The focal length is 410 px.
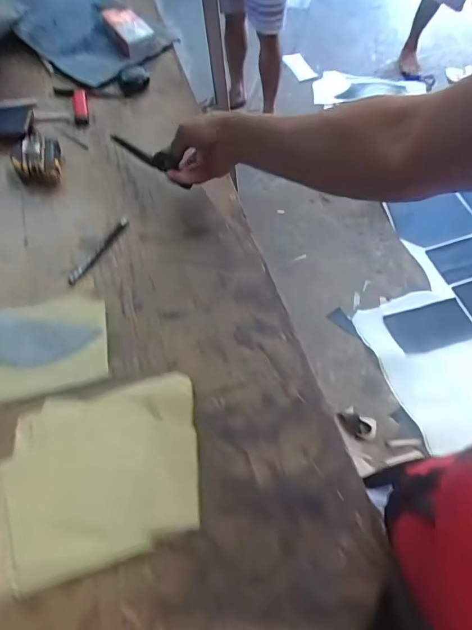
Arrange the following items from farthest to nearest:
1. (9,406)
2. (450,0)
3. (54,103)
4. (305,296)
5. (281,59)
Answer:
(281,59)
(450,0)
(305,296)
(54,103)
(9,406)

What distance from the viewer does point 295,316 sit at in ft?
5.15

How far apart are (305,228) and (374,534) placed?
4.379 ft

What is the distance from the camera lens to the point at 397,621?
1.263 ft

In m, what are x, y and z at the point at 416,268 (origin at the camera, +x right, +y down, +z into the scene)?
(0.725, -0.189, 1.655)

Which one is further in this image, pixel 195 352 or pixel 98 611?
pixel 195 352

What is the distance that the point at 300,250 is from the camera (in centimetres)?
163.4

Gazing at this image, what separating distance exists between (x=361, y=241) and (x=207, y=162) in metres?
1.23

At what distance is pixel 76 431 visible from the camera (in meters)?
0.47

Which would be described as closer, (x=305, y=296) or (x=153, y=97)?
(x=153, y=97)

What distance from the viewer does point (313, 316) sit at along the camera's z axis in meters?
1.58

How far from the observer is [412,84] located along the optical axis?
2.19 m

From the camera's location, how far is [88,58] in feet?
2.77

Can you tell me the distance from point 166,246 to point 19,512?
1.246 feet

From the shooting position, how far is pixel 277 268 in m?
1.61

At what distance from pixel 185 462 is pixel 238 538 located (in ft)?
0.31

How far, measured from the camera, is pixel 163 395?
50.0 cm

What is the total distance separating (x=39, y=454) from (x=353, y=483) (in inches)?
14.02

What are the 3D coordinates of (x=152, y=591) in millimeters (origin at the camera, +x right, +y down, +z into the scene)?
(-82, 272, 405)

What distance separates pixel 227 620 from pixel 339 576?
0.386ft

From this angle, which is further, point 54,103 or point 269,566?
point 54,103

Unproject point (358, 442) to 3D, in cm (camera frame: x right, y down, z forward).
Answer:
(39.6, 41.5, 133.3)

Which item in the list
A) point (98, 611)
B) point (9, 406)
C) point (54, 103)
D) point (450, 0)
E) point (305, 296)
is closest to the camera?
point (98, 611)
